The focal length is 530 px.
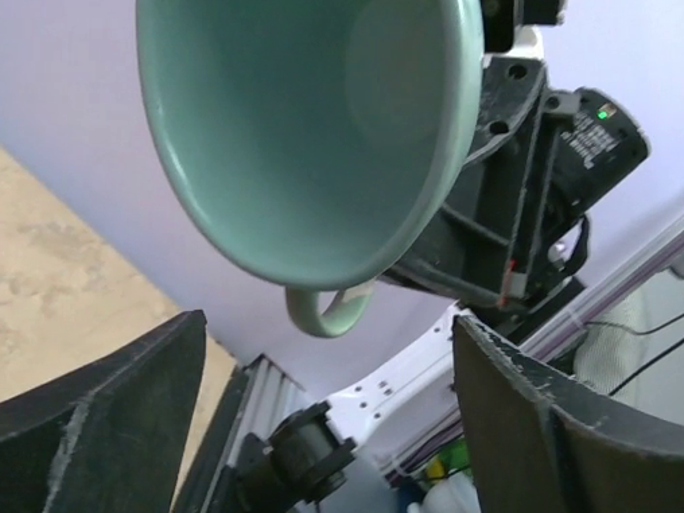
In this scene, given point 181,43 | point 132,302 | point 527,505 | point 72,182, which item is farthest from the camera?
point 72,182

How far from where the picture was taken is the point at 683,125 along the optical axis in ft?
2.430

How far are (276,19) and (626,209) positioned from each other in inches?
30.95

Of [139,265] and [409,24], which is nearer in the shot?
[409,24]

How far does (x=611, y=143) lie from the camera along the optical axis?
27.2 centimetres

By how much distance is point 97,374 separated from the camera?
0.097 meters

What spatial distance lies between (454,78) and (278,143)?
0.070m

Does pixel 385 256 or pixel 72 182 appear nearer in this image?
pixel 385 256

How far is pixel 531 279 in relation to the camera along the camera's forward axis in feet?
1.059

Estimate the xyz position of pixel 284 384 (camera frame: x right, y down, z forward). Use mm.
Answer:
(-94, 209, 872)

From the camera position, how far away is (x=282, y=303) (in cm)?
84.7

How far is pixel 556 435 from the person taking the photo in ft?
0.239

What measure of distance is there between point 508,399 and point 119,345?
0.627m

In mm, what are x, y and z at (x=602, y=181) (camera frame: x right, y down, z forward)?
(142, -41, 280)

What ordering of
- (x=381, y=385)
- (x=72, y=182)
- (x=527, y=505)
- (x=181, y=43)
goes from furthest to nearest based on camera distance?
(x=72, y=182)
(x=381, y=385)
(x=181, y=43)
(x=527, y=505)

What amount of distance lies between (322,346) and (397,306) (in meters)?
0.141

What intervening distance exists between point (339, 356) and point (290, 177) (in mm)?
757

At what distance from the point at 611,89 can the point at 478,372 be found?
2.491 feet

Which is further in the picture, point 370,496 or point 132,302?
point 370,496

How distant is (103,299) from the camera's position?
67.6 cm

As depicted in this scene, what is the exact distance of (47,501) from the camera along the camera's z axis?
7.0 centimetres

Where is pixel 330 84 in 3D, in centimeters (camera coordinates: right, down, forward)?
(-0.3, -5.0, 14.9)

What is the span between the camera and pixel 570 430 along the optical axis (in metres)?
0.070
